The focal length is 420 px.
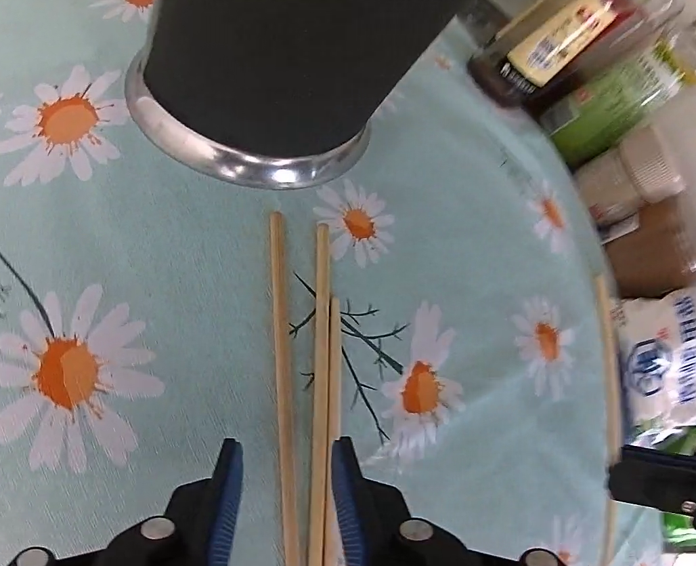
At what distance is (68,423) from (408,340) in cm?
13.5

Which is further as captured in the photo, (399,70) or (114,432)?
(399,70)

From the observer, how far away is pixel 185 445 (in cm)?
12.1

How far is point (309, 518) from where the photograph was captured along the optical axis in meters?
0.13

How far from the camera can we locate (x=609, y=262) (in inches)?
11.17

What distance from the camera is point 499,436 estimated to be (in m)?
0.18

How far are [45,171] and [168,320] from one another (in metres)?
0.08

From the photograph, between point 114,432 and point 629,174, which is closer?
point 114,432

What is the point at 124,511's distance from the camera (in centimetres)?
10.4

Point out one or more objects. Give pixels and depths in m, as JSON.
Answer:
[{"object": "dark utensil holder", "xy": [288, 30], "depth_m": 0.108}]

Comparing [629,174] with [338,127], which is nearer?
[338,127]

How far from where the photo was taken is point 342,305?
0.544 ft

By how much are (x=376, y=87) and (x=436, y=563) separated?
0.498ft

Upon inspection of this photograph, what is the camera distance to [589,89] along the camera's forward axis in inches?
10.41

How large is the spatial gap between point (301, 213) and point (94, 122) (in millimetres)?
98

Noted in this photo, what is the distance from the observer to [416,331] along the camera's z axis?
179 mm

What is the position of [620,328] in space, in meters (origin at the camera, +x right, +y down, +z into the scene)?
(0.200, 0.024, 0.257)

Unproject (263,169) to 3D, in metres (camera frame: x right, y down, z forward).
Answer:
(-0.033, -0.047, 0.165)
